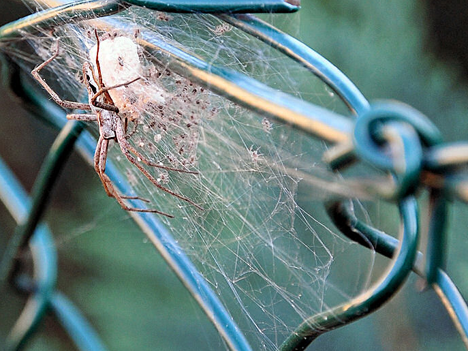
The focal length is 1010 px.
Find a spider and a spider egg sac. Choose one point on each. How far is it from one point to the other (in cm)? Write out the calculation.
Spider: at (110, 122), depth ≈ 15.7 cm
Spider egg sac: at (123, 72), depth ≈ 14.8 cm
Offset in the image plane ≈ 0.8 cm
Depth offset = 15.7 - 14.8 = 0.9 cm
Total distance = √(offset in the image plane² + depth offset²) = √(0.8² + 0.9²) = 1.2 cm
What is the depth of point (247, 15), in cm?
11.8
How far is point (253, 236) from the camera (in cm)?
14.3
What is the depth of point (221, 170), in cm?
14.1
